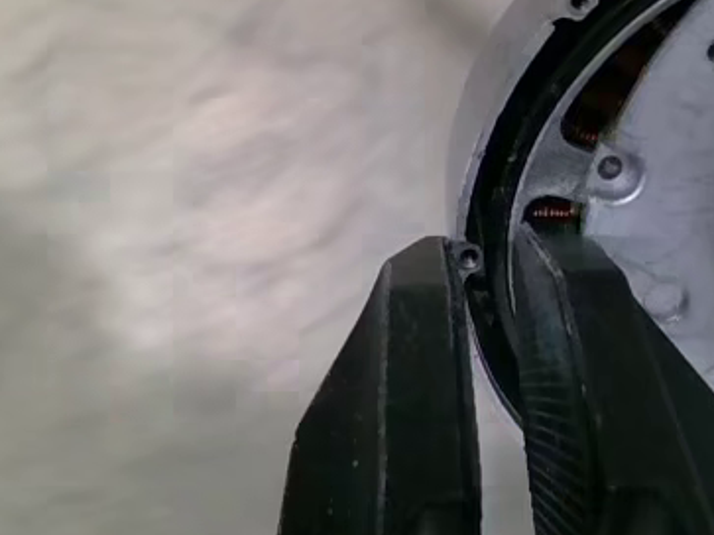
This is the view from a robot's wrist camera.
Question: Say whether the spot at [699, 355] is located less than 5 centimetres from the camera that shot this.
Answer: nope

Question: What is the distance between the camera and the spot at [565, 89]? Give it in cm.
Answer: 9.8 centimetres

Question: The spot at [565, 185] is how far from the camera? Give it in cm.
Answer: 9.8 centimetres

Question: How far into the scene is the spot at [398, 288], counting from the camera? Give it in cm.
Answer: 7.9 centimetres

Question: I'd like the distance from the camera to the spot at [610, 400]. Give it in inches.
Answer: 2.5 inches

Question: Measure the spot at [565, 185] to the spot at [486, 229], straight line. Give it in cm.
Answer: 1.6 centimetres

